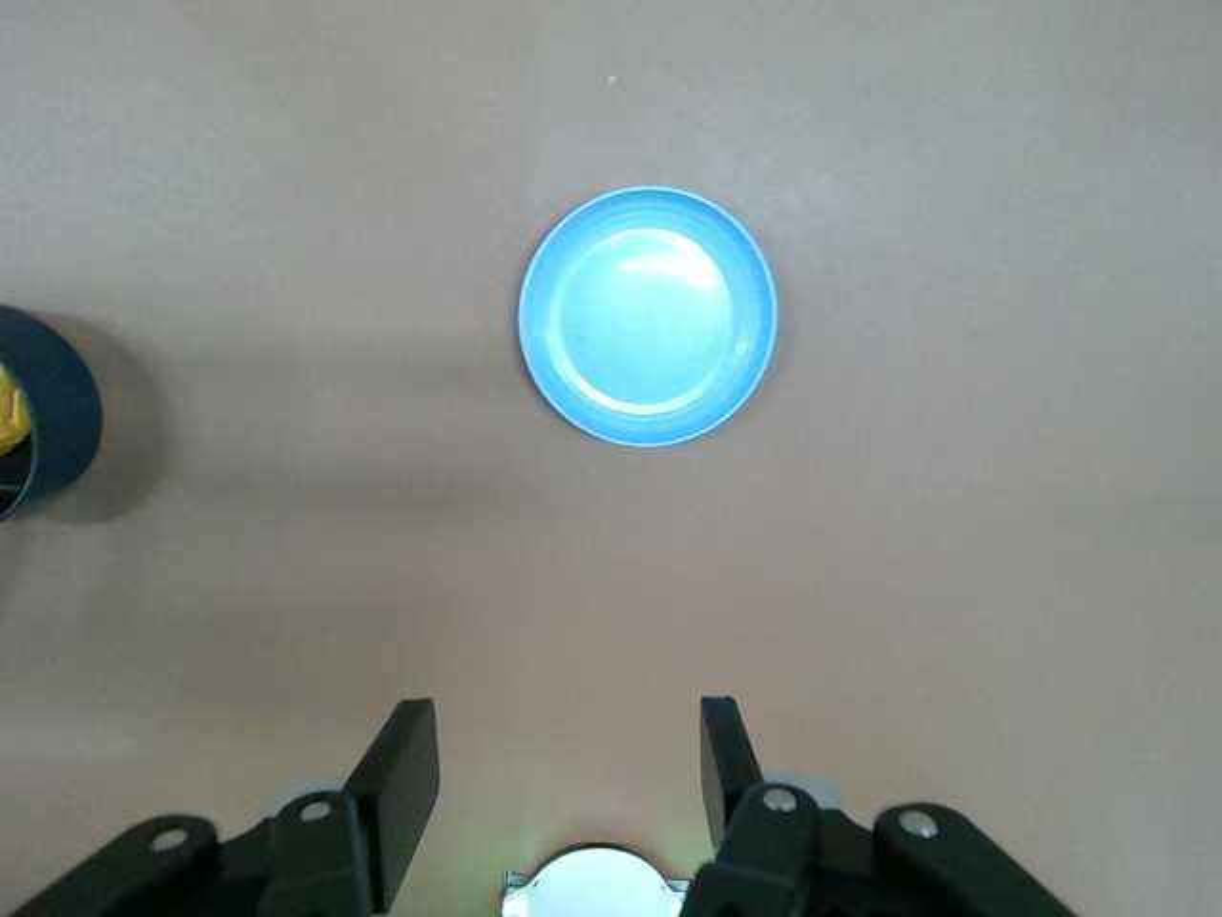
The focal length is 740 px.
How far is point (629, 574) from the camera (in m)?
0.638
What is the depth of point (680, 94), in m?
0.545
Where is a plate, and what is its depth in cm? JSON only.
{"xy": [646, 310], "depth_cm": 57.7}
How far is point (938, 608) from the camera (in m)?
0.654
